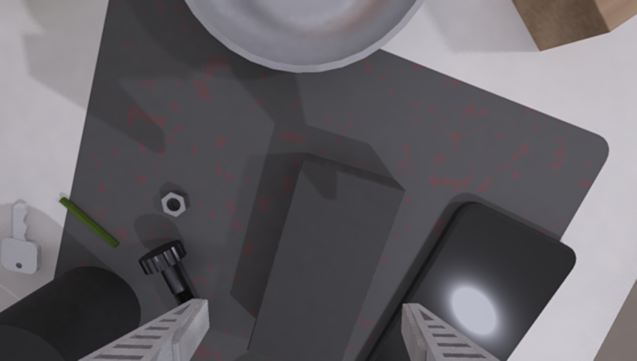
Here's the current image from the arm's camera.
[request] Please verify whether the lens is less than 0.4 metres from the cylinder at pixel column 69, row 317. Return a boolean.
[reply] True
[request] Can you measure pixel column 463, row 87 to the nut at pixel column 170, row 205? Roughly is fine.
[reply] My estimate is 18 centimetres.
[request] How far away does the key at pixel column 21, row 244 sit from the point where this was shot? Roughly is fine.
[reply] The camera is 19 centimetres from the key at pixel column 21, row 244.
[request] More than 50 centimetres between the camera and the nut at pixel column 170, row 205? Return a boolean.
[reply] False
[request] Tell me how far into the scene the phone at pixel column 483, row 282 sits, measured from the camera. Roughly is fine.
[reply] Its depth is about 19 centimetres.
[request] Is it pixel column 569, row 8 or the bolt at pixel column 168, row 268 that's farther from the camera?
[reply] I'd go with the bolt at pixel column 168, row 268.
